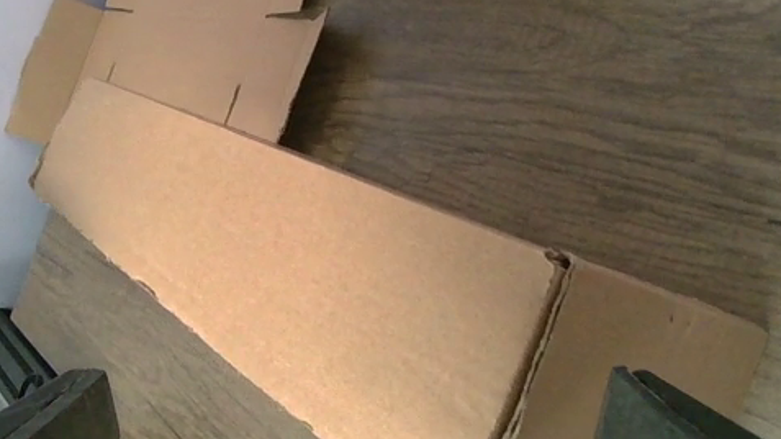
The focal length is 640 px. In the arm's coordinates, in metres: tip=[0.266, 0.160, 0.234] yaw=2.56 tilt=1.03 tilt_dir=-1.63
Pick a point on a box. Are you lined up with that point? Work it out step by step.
Box: at (446, 349)
Going straight down, the gripper lands at: (500, 417)
Gap right in the picture ≈ -0.012 m
Gap up in the picture ≈ 0.014 m
Picture right, in the arm's axes = (cos(yaw), sin(yaw)) = (cos(2.56), sin(2.56)) = (-0.836, 0.549)
Picture up, in the arm's axes = (-sin(yaw), cos(yaw)) = (-0.549, -0.836)
Move = gap right × picture right + gap up × picture up = -0.012 × (-0.836, 0.549) + 0.014 × (-0.549, -0.836) = (0.002, -0.018) m
Target = tip + move = (0.266, 0.160) + (0.002, -0.018) = (0.268, 0.142) m
Length of the move = √(0.002² + (-0.018)²) = 0.018 m
Lined up (within 0.02 m)? 0.018 < 0.02, so yes
